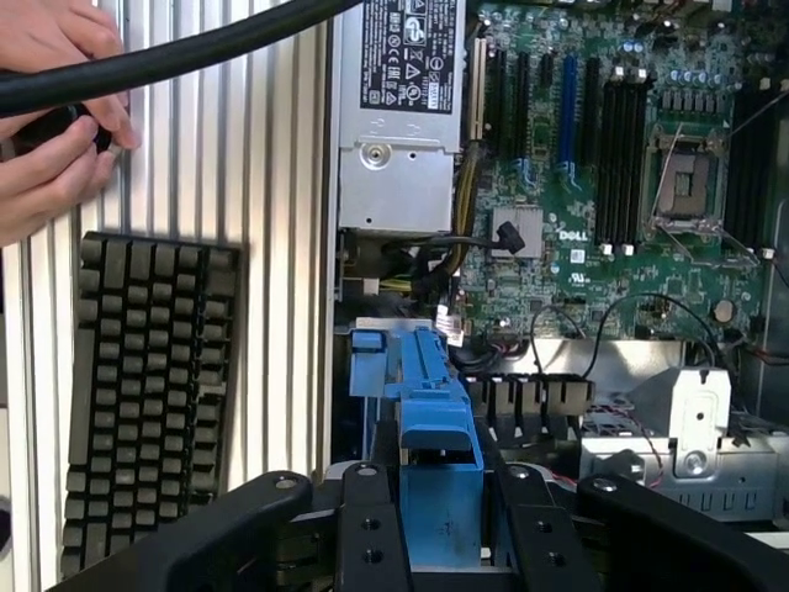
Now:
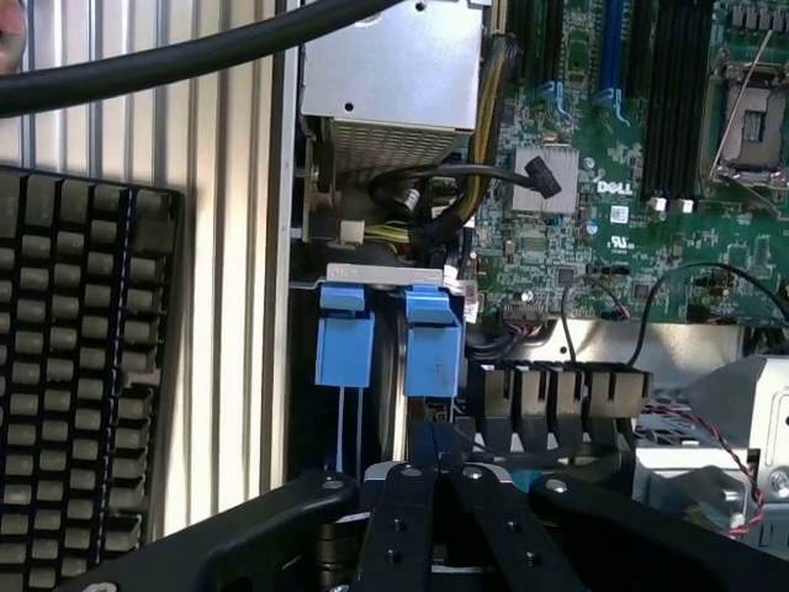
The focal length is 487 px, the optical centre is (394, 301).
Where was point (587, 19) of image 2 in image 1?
[548, 106]
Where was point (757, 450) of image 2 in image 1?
[675, 439]
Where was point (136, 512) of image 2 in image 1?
[208, 491]
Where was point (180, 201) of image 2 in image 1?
[239, 256]
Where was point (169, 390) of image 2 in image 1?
[231, 398]
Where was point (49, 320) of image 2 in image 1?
[146, 347]
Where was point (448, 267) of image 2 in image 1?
[440, 306]
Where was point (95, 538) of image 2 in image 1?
[180, 510]
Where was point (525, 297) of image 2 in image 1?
[503, 323]
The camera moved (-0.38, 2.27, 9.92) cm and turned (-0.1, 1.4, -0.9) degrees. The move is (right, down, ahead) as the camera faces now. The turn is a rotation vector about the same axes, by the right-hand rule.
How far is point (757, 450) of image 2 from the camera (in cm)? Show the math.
Same point in image 1: (675, 439)
Lens distortion: small
Corrected for the turn = (675, 439) rotated by (0.1, -1.4, 0.9) degrees = (657, 440)
Parallax in x = 657 - 757 = -100 px
Pixels from centre = 657 - 394 = 263 px
Depth = (focal length * move right - pixels from centre * move ahead) / parallax = (487 * (-0.38) - 263 * 9.92) / (-100) = (-185.06 - 2608.96) / (-100) = -2794.02 / (-100) = 27.9 cm
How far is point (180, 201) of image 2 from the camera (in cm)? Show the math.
Same point in image 1: (239, 256)
Lens distortion: small
Corrected for the turn = (239, 256) rotated by (0.1, -1.4, 0.9) degrees = (227, 252)
Parallax in y = 252 - 201 = 51 px
Pixels from centre = 252 - 301 = -49 px
Depth = (focal length * move down - pixels from centre * move ahead) / parallax = (487 * 2.27 - (-49) * 9.92) / 51 = (1105.49 - (-486.08)) / 51 = 1591.57 / 51 = 31.2 cm
